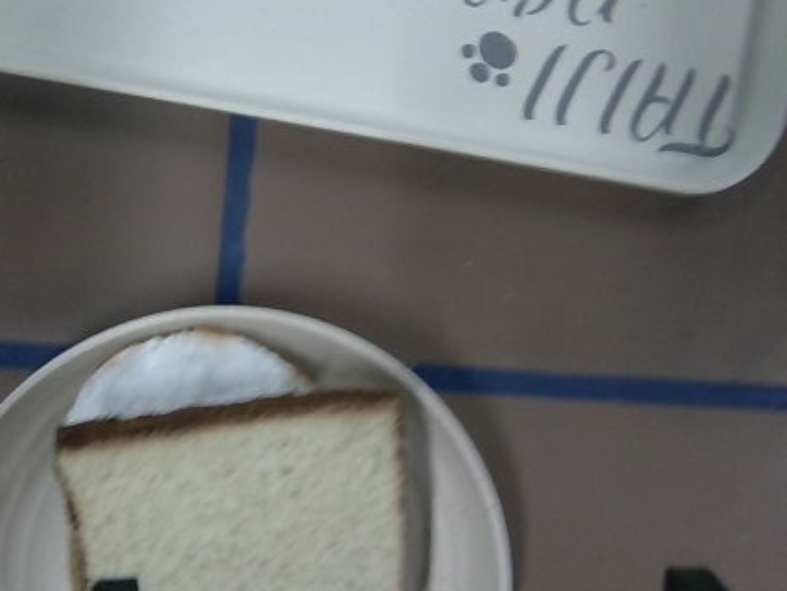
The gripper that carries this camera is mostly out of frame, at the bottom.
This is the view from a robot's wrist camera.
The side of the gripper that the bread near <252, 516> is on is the left.
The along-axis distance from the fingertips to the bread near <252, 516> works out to 4 inches.
